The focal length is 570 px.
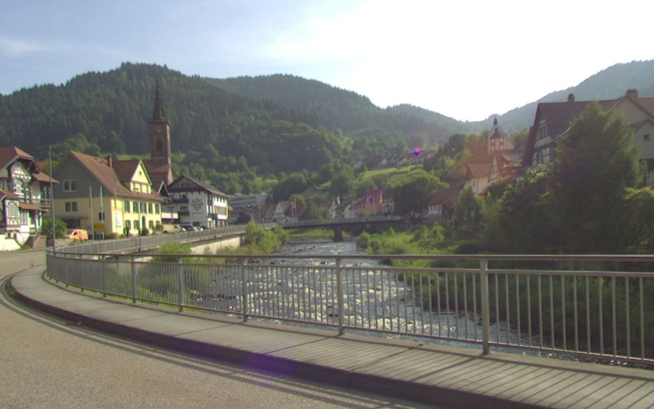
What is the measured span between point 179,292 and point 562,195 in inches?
1453

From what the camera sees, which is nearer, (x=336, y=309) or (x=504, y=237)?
(x=336, y=309)

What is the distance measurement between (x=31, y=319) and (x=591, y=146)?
3846 cm

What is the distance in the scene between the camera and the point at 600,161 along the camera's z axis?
1587 inches

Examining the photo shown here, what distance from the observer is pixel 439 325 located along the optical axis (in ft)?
24.1

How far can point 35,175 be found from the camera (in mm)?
64894

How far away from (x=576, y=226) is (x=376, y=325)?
39.3 meters

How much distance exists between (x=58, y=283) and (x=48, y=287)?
1.90 ft

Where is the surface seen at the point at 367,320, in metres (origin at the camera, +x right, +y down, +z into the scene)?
(0.59, 1.64, 8.17)

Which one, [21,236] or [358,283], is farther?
[21,236]

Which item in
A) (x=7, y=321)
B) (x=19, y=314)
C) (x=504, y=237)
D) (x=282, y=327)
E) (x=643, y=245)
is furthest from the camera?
(x=504, y=237)

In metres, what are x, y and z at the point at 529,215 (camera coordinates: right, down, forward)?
(17.00, 0.98, 48.43)

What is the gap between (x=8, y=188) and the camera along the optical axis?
60920mm

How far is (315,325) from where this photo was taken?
29.4 feet

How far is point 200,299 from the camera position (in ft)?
36.5

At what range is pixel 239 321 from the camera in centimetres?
1045

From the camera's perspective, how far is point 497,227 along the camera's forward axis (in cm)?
5746

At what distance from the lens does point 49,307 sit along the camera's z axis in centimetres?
1437

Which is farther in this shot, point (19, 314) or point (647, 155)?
point (647, 155)

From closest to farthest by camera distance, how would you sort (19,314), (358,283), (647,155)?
(358,283)
(19,314)
(647,155)

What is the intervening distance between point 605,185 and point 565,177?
260cm

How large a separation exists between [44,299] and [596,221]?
3592cm

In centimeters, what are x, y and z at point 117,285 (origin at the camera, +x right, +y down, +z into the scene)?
(-548, 208, 1466)
